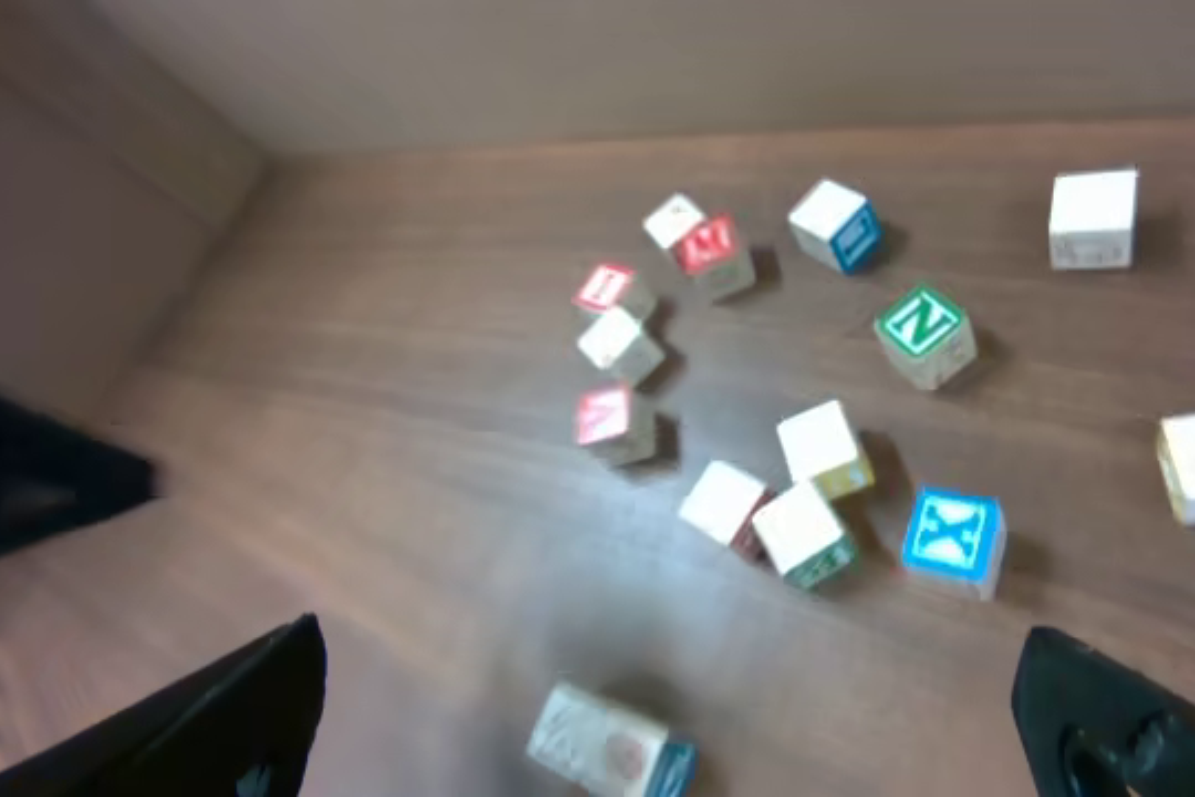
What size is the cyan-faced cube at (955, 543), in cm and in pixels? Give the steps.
Real size ≈ 3.3 cm
Edges: (946, 583), (967, 497)
Size in pixels = sqrt((967 - 946)^2 + (583 - 497)^2) = 89 px
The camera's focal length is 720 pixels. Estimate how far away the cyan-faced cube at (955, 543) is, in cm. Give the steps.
Depth = focal length * real size / size in pixels = 720 * 3.3 / 89 = 26.7 cm
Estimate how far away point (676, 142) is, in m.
0.504
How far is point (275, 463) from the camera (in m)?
0.550
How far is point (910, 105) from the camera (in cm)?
40.7
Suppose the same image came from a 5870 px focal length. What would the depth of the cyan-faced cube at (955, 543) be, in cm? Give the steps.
Depth = focal length * real size / size in pixels = 5870 * 3.3 / 89 = 217.7 cm
